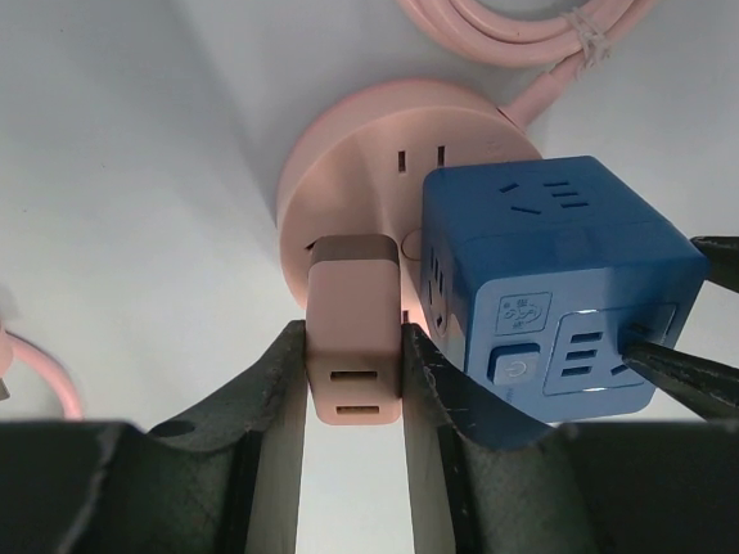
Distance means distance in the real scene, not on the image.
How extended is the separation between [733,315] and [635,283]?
20.4 centimetres

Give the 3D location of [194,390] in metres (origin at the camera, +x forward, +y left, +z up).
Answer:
(0.242, 0.085, -0.055)

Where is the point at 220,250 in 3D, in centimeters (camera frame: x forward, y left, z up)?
(19.8, 5.9, 1.1)

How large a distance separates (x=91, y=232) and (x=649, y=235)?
0.184 metres

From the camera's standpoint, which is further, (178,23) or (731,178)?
(731,178)

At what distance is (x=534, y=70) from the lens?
17.3 centimetres

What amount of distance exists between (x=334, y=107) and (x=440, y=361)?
10.3 cm

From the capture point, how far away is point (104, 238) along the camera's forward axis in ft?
0.614

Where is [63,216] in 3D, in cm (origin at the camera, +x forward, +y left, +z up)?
(17.9, 11.1, 2.2)

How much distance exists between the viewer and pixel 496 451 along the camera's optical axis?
0.141 feet

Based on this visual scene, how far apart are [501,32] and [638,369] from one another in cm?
11.1

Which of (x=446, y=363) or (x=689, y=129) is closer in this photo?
(x=446, y=363)

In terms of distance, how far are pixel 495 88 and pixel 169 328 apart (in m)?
0.164

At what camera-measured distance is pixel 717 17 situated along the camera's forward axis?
0.175 m

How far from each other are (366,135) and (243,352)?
0.415 ft

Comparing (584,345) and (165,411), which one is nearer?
(584,345)

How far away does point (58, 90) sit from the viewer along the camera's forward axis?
15.5 centimetres

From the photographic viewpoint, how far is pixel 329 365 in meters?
0.131

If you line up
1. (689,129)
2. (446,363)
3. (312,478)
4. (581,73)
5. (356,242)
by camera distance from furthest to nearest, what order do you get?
(312,478) > (689,129) > (581,73) > (356,242) > (446,363)

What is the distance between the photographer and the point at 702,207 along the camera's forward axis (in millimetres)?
226

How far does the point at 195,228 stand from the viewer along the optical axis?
7.52 inches

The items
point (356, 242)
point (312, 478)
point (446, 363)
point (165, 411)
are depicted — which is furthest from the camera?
point (312, 478)

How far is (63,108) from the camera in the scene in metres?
0.158
